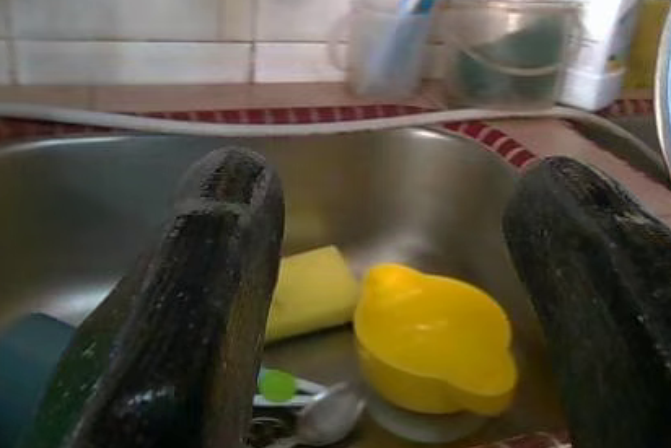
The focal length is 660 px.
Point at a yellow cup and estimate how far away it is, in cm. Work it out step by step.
Position in the image: (434, 342)
Opposite edges: (354, 325), (515, 366)
Size in pixels = sqrt((515 - 354)**2 + (366 - 325)**2) = 166 px
Physical size ~ 10.5 cm
Depth = focal length * physical size / size in pixels = 660 * 10.5 / 166 = 41.7 cm
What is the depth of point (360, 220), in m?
0.55
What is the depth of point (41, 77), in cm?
50.4
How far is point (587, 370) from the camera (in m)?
0.07
